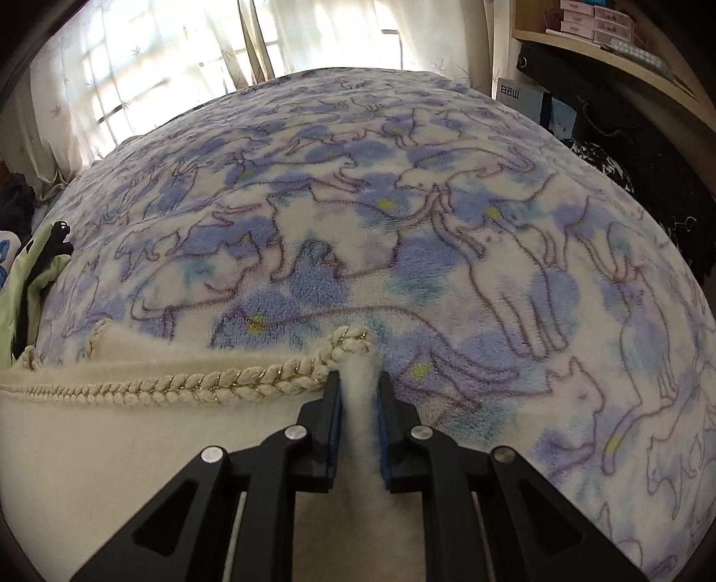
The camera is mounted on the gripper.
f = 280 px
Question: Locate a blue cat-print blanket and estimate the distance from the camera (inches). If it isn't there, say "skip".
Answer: (x=448, y=224), 7.0 in

